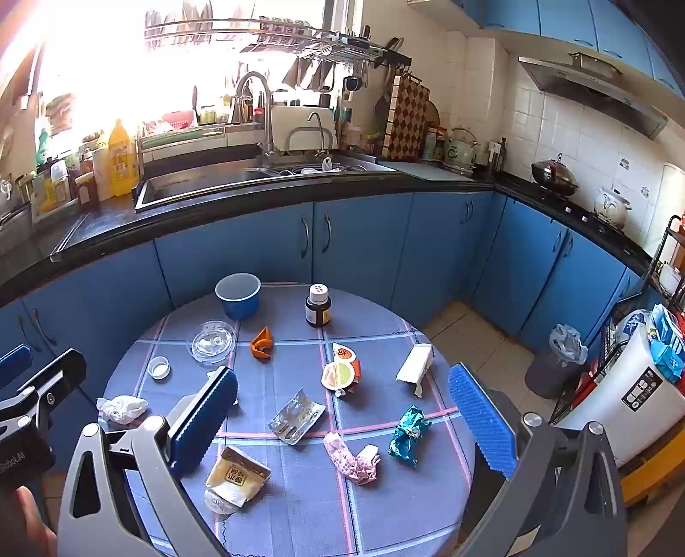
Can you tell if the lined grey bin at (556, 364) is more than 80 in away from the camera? nope
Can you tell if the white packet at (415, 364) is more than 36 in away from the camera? nope
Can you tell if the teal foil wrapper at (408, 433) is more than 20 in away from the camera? nope
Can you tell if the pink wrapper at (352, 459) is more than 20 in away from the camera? nope
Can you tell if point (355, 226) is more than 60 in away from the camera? nope
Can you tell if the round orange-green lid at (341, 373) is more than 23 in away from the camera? nope
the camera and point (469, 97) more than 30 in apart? yep
